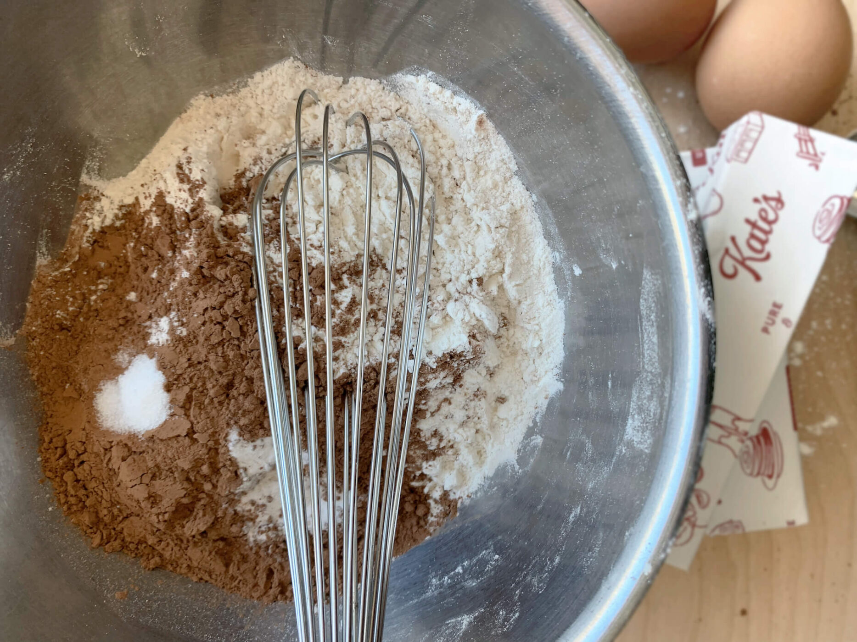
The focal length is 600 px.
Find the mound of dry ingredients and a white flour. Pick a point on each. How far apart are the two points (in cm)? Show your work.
Mound of dry ingredients: pixel (198, 330), depth ~ 18.7 cm
White flour: pixel (464, 259), depth ~ 20.4 cm
Offset in the image plane ~ 8.7 cm
Depth offset = 20.4 - 18.7 = 1.7 cm
Distance = sqrt(offset in the image plane**2 + depth offset**2) = sqrt(8.7**2 + 1.7**2) = 8.9 cm
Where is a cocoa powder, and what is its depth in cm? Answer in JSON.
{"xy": [203, 390], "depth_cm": 18.9}
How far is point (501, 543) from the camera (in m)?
0.204
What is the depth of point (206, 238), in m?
0.188
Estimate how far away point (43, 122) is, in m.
0.188
